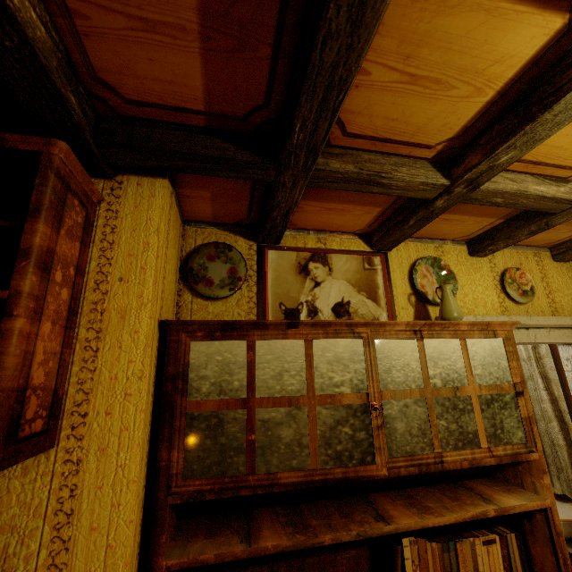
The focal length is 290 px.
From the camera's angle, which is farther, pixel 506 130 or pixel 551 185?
pixel 551 185

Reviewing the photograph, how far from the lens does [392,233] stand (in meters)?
1.84

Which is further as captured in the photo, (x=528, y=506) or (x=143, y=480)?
(x=528, y=506)

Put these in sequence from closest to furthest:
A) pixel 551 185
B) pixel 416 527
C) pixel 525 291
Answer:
pixel 416 527 < pixel 551 185 < pixel 525 291

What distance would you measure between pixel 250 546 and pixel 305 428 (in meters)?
0.45

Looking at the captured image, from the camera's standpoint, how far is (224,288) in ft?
5.78

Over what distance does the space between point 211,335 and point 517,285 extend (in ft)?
7.91

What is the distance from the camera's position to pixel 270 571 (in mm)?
1342

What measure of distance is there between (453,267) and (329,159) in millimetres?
1515

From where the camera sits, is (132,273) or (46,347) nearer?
(46,347)

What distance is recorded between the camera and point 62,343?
964mm

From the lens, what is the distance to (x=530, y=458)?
1398 millimetres

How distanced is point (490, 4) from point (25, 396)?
1669 mm

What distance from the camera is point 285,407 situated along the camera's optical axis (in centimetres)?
119

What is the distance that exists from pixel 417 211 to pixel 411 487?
151cm

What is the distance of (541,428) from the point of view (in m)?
3.22

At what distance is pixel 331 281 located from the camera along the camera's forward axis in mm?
1939

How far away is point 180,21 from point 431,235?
1.98 m

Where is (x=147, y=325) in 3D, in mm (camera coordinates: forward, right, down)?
(1105, -534, 154)

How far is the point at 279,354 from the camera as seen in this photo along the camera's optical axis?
1254 millimetres

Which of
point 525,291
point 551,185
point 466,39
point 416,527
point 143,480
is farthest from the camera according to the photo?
point 525,291

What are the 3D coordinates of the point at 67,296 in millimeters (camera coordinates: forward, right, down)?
(988, -755, 36)

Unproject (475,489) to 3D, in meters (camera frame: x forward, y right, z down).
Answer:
(1.50, 0.99, 1.06)
